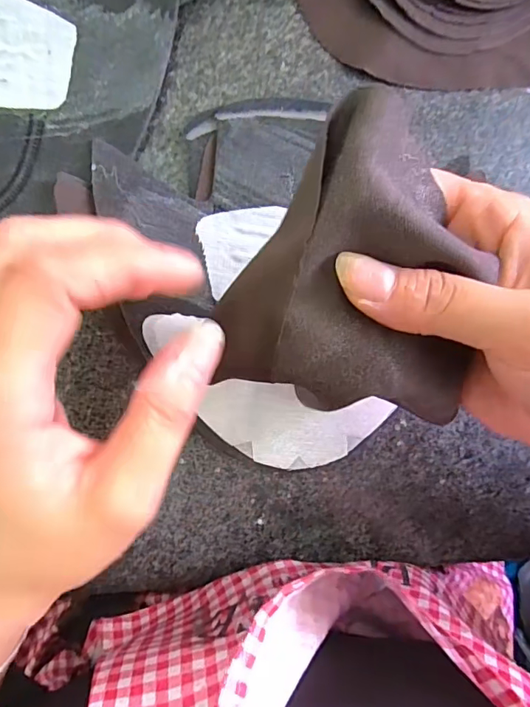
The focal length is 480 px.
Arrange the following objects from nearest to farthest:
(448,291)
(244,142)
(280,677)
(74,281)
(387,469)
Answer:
(74,281) → (448,291) → (280,677) → (244,142) → (387,469)

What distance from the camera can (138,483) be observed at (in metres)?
0.15

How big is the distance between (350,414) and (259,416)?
4.9 cm

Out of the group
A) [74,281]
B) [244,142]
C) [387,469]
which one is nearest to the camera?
[74,281]

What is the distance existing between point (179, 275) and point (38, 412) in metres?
0.06

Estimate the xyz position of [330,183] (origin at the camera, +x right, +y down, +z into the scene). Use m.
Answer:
(0.021, -0.056, 0.155)

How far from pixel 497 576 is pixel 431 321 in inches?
11.79

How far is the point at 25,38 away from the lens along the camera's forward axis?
8.95 inches

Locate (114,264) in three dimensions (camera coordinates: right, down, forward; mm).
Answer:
(-43, -25, 134)

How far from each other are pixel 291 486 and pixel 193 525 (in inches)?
2.28

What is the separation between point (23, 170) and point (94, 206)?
4.0 centimetres

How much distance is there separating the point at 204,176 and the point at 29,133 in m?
0.09

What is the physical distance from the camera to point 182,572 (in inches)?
10.30

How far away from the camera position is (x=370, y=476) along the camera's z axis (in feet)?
0.88

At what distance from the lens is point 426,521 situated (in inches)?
10.68

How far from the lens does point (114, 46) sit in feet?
0.76

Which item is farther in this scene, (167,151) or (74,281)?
(167,151)

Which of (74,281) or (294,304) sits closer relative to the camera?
(74,281)

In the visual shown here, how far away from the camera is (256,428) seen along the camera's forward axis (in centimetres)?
25.2

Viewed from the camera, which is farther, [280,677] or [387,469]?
[387,469]

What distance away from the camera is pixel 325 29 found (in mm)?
245

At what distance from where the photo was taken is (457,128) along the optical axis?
0.26 m

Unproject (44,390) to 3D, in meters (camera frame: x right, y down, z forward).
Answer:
(-0.064, 0.011, 0.138)
